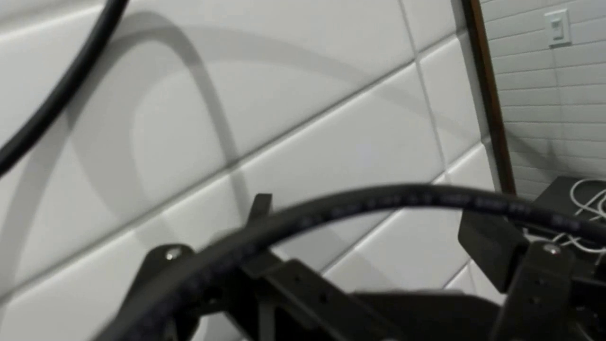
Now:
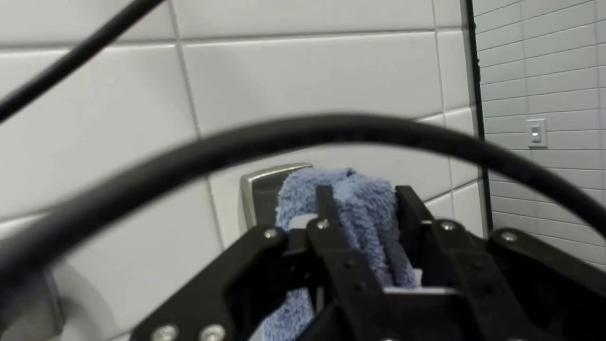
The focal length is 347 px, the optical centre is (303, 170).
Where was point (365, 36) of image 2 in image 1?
[314, 114]
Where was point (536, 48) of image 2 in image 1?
out of view
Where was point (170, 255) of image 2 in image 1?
out of view
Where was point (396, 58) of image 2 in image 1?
[373, 122]
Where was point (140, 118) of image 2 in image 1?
out of view
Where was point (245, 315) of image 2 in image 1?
on the gripper
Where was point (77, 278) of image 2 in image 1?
out of view
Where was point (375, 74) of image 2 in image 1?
[344, 162]
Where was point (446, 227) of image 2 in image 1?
on the gripper
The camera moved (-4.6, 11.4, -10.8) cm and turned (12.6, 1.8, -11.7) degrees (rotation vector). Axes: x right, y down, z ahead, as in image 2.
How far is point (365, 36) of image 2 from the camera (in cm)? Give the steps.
Match in image 1: (314, 114)
Lens distortion: small
With the camera's turn undone = (314, 114) rotated by (-12.6, -1.8, 11.7) degrees = (306, 193)
Parallax in y = 193 - 36 = 157 px
Pixels from centre = 193 - 170 = 23 px
Depth = (focal length · move down - pixels from centre · move ahead) / parallax = (347 · 11.4 - 23 · (-10.8)) / 157 = (3955.8 - (-248.4)) / 157 = 4204.2 / 157 = 26.8 cm
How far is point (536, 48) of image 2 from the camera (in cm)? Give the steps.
Match in image 1: out of view, so can't triangulate
Depth ≈ 124.8 cm
